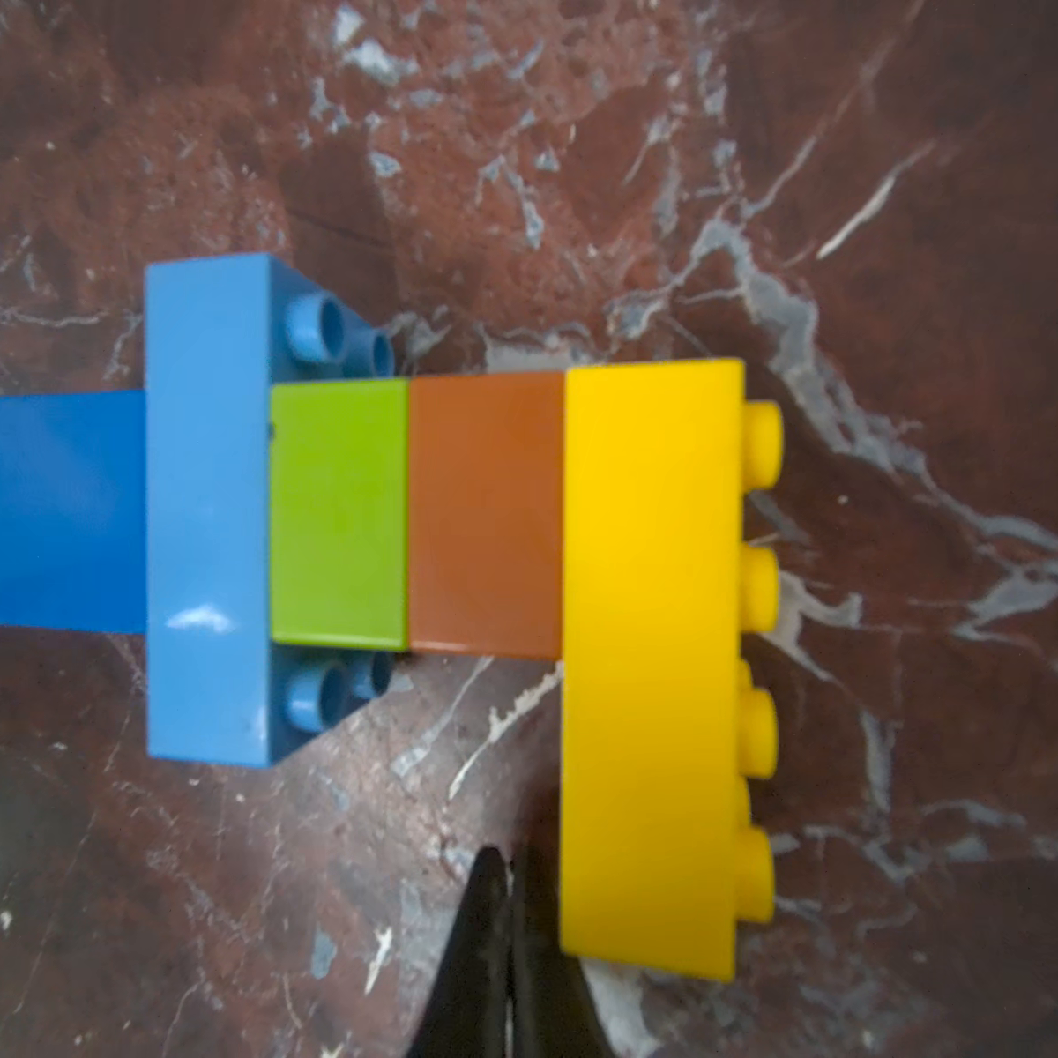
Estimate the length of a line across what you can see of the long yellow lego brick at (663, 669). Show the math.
True size ~ 2.0 cm
Endpoints: (564, 668), (746, 670)
Size in pixels = sqrt((746 - 564)**2 + (670 - 668)**2) = 182 px
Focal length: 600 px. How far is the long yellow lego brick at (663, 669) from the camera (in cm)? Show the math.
Depth = focal length * true size / size in pixels = 600 * 2.0 / 182 = 6.6 cm
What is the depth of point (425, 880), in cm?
10.8
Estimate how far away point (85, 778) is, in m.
0.125
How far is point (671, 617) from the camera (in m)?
0.066
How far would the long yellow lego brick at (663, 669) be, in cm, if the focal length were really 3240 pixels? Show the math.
Depth = focal length * true size / size in pixels = 3240 * 2.0 / 182 = 35.6 cm
